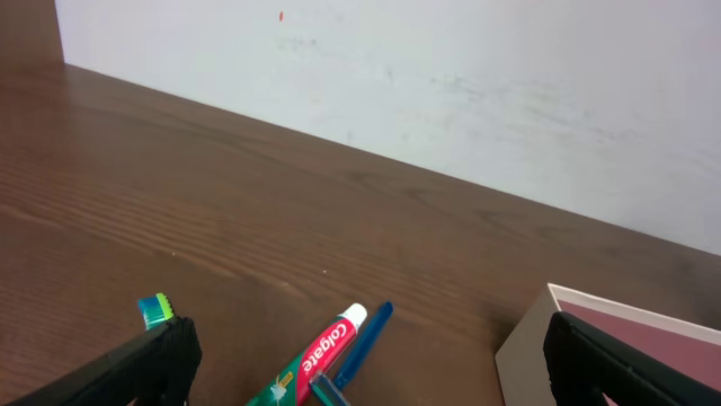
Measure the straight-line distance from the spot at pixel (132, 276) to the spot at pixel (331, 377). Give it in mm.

181 millimetres or so.

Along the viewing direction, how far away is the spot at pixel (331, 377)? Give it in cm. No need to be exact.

It's roughly 26 centimetres from the lens.

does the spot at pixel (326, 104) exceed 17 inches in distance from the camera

yes

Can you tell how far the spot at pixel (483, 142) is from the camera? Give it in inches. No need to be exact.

Depth: 23 inches.

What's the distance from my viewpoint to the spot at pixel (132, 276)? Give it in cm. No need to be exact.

Depth: 30 centimetres.

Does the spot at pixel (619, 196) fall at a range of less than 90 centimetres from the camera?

yes

